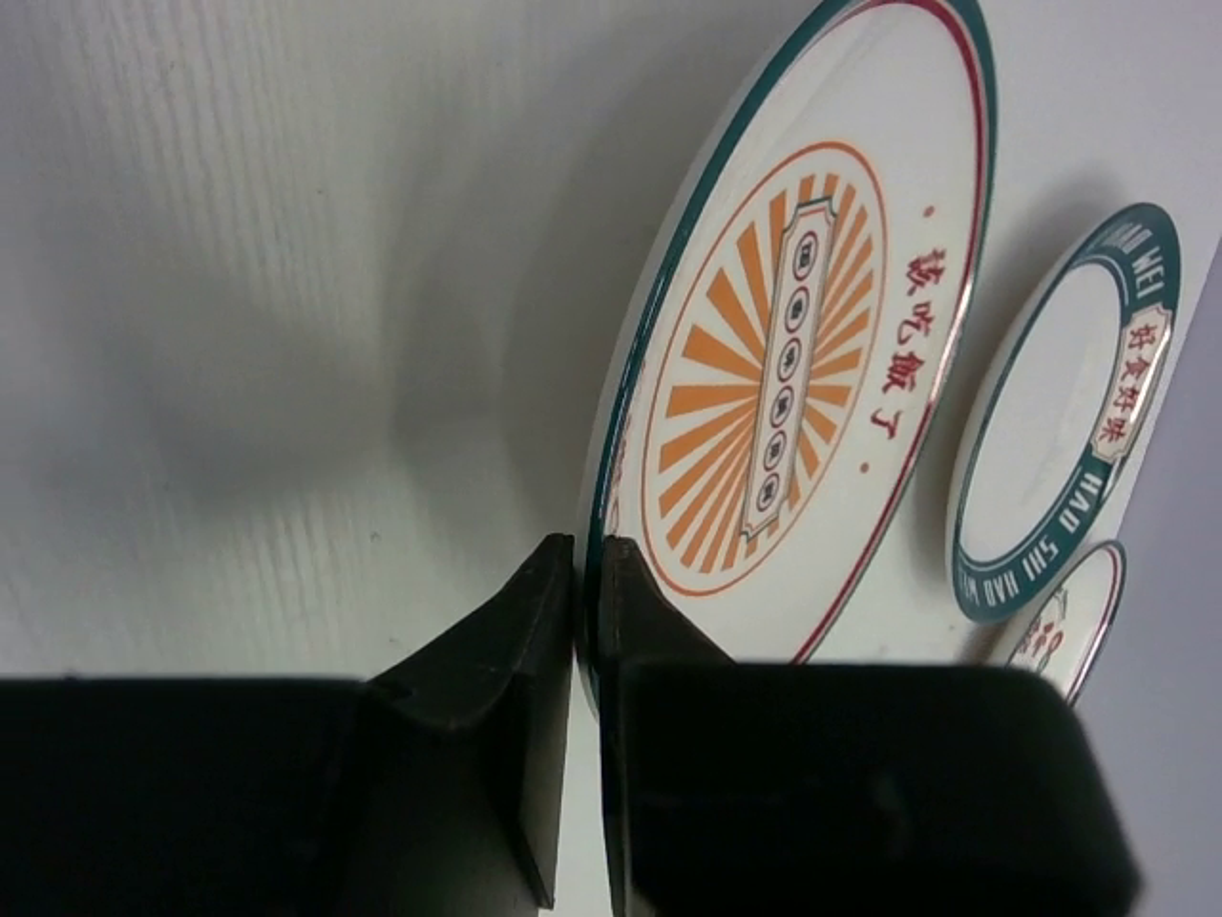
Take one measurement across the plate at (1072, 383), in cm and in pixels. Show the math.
Real size ≈ 19.1 cm
Opposite edges: (969, 616), (1152, 204)
Apparent size = √((1152 − 969)² + (616 − 204)²) = 451 px
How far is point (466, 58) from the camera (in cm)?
13.8
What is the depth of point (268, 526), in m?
0.144
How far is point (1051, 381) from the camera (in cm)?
34.3
